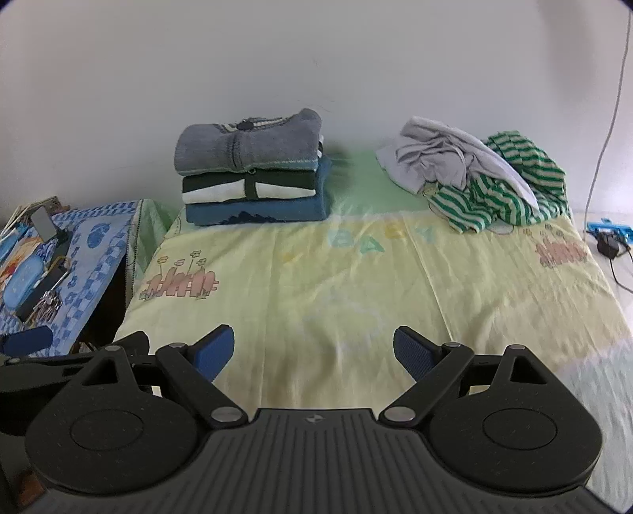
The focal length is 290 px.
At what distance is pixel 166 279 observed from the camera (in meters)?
0.40

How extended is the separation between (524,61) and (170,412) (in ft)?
2.50

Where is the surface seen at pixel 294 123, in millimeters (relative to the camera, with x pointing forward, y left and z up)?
(419, 32, 202)

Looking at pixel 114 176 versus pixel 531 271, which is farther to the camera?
pixel 114 176

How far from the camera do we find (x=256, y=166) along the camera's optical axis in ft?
1.31

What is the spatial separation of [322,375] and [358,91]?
51.6 cm

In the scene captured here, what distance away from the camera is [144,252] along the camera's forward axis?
1.837 ft

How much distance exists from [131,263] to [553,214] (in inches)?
33.17

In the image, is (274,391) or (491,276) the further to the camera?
(491,276)

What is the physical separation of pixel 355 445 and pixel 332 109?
60.5cm

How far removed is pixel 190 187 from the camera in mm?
421

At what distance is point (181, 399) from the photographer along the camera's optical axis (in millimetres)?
66

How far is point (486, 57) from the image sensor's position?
0.43m

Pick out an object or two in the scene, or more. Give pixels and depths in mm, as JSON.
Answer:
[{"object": "sheet", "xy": [356, 284], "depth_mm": 373}, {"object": "pale grey garment", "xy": [443, 157], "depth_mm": 463}, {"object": "blue patterned cloth", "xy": [99, 244], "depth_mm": 506}]

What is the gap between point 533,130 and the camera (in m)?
0.52

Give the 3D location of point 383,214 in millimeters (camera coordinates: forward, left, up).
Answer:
(472, -112, 68)

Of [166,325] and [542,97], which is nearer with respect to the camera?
[166,325]

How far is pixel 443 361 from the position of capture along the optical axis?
77mm
